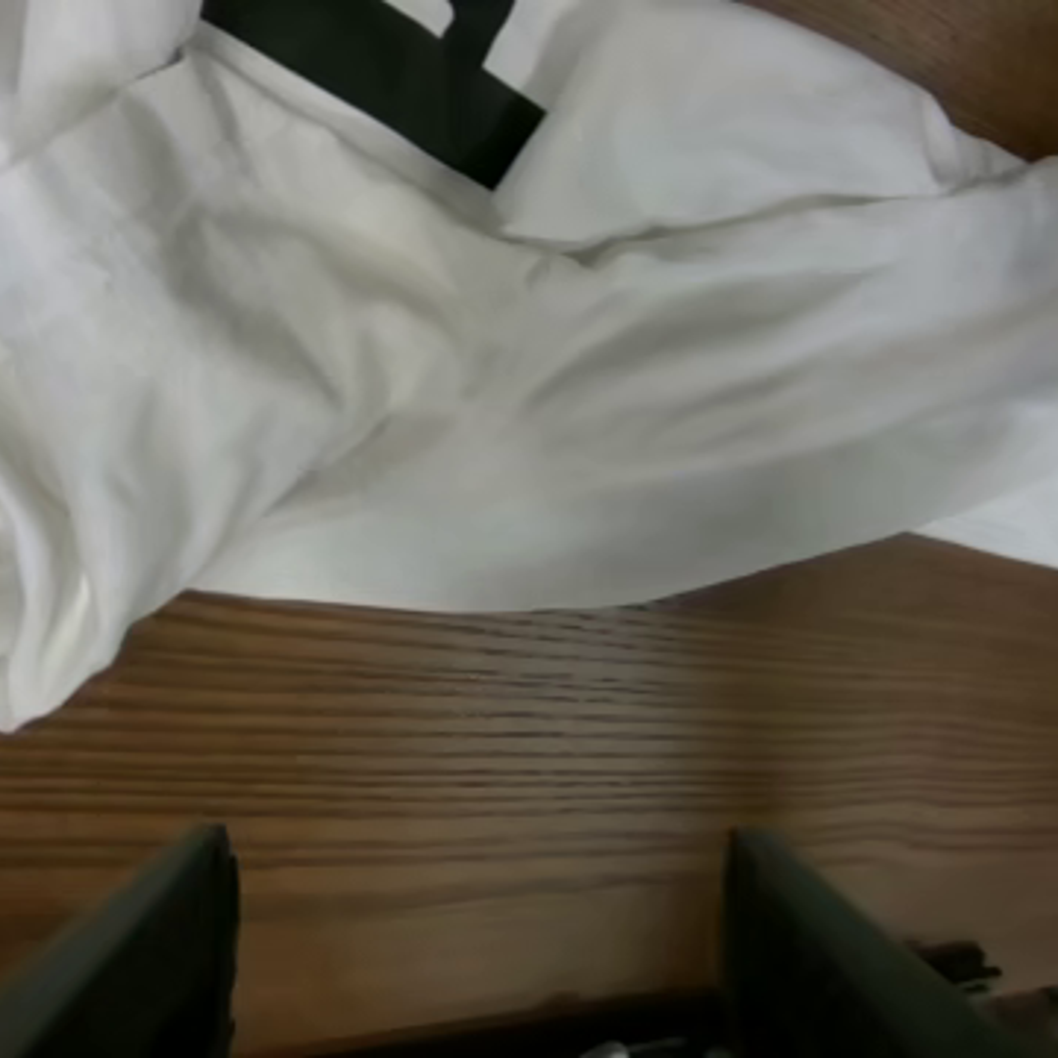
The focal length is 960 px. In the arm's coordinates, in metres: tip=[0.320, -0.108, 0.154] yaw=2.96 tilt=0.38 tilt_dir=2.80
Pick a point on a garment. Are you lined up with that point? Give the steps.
Garment: pixel (69, 324)
Spot straight below the gripper: (265, 426)
Offset right in the picture ≈ -0.032 m
Offset up in the picture ≈ 0.027 m
Picture right, in the arm's axes = (cos(yaw), sin(yaw)) = (cos(2.96), sin(2.96)) = (-0.984, 0.181)
Picture up, in the arm's axes = (-sin(yaw), cos(yaw)) = (-0.181, -0.984)
Move = offset right × picture right + offset up × picture up = -0.032 × (-0.984, 0.181) + 0.027 × (-0.181, -0.984) = (0.027, -0.032) m
Target = tip + move = (0.320, -0.108) + (0.027, -0.032) = (0.347, -0.140) m
Length of the move = √(0.027² + (-0.032)²) = 0.042 m
Lined up (within 0.02 m)? 0.042 ≥ 0.02, so no
